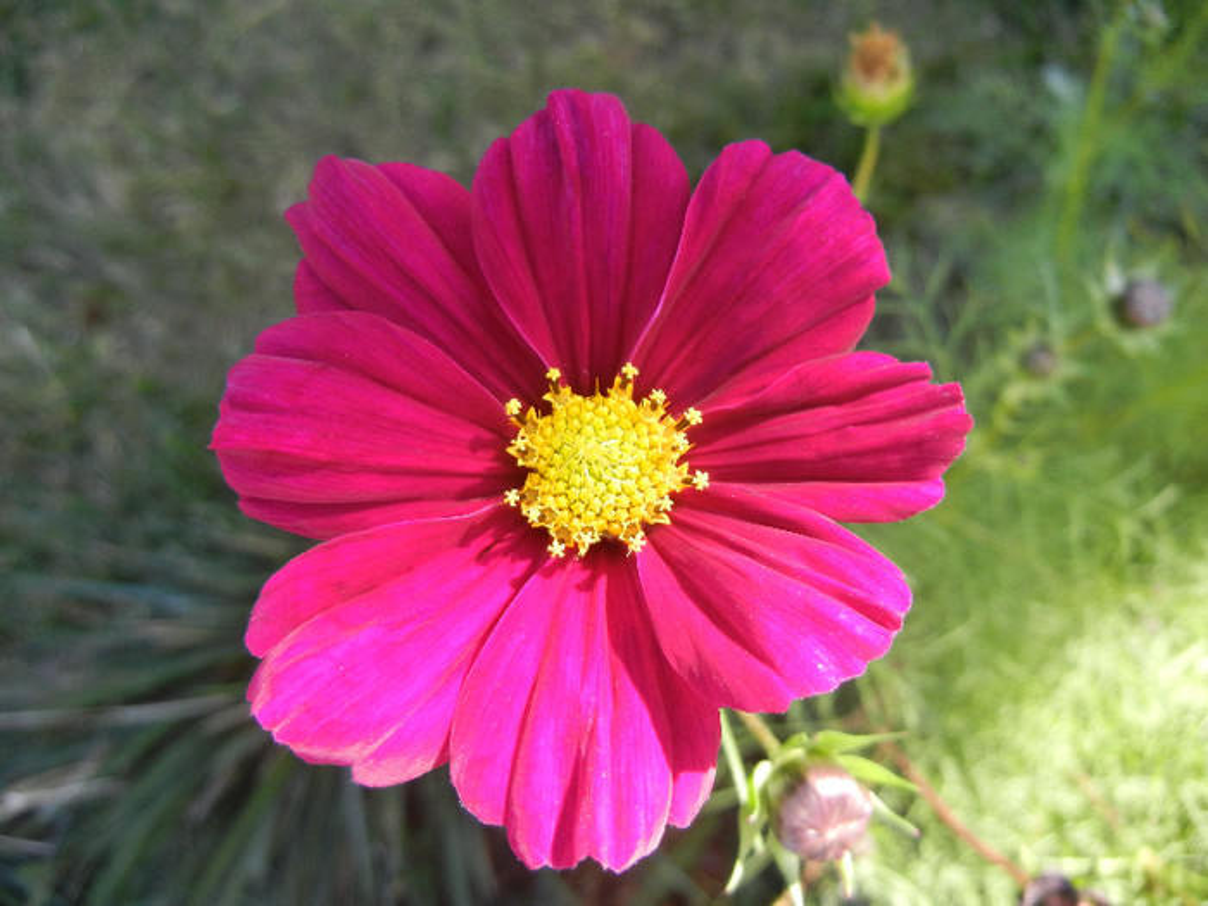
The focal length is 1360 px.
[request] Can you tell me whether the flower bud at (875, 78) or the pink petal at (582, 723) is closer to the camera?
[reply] pink petal
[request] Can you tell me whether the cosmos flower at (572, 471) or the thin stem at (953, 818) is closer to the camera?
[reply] cosmos flower
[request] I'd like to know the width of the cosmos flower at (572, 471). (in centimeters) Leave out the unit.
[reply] 6.8
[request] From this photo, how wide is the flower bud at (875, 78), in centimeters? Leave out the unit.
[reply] 0.9
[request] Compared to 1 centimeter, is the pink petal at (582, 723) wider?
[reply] Yes.
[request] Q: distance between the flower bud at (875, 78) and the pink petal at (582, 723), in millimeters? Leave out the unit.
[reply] 90
